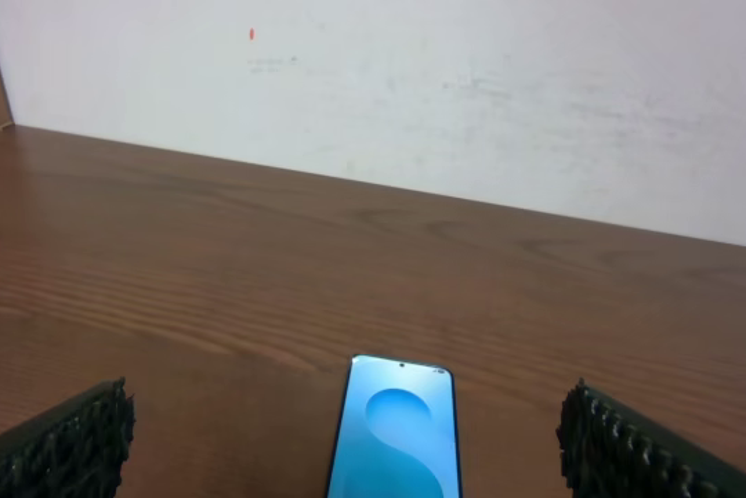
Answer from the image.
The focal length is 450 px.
**Question:** how far from the phone are the gripper tips right now
In inches, please. Number only.
**Answer:** 7.5

